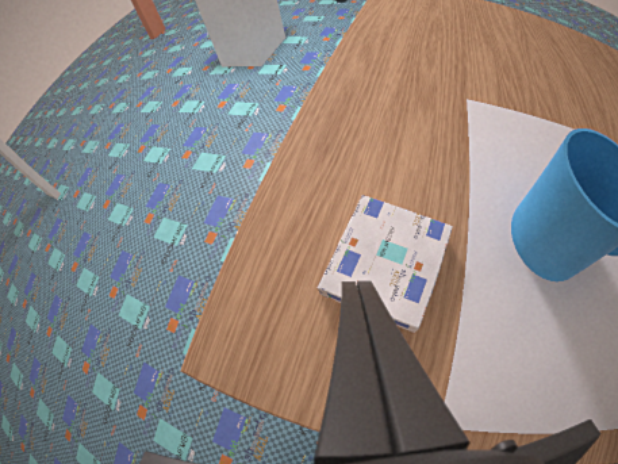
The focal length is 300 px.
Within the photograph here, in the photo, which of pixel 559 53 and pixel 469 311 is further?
pixel 559 53

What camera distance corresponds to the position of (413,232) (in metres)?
0.224

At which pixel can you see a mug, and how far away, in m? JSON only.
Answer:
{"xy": [567, 217], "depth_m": 0.150}

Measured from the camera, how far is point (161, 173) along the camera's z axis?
1.331 meters

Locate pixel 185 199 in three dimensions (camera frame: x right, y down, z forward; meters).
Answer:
(-0.526, -0.137, 1.227)

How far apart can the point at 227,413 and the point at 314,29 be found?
2172mm

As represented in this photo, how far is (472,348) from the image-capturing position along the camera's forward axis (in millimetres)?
195

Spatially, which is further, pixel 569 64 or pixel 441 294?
pixel 569 64

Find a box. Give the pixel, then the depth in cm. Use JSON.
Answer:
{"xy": [390, 259], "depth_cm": 21.8}

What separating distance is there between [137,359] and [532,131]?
1.264 m

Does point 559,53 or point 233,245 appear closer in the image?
point 233,245

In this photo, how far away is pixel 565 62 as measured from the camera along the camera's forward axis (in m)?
0.330

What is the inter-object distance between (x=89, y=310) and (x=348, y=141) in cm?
133.1

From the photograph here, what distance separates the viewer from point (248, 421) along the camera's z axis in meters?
0.802

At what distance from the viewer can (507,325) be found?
196 mm

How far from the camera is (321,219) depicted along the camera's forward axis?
266mm

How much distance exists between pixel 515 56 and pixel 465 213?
0.334m

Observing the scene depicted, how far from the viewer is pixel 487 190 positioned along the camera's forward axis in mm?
251

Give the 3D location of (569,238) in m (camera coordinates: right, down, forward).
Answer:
(0.178, 0.005, 0.155)
